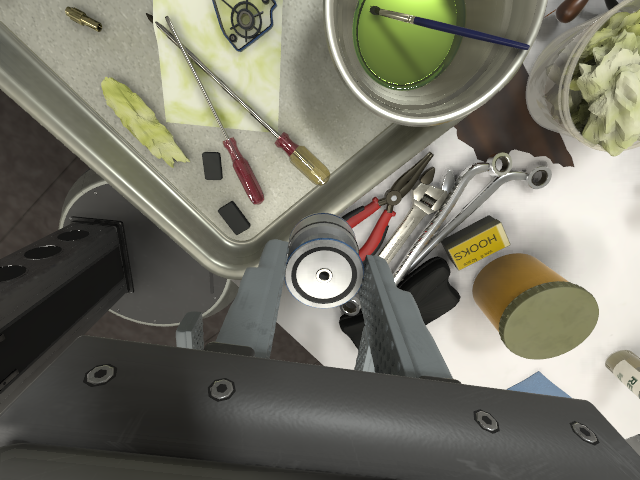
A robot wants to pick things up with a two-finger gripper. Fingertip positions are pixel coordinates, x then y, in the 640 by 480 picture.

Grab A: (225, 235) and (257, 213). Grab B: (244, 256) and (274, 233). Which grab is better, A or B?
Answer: A

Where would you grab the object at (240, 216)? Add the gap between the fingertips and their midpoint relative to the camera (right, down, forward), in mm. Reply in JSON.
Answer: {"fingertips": [[220, 225], [249, 210]], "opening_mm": 34, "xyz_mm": [-82, -21, 293]}

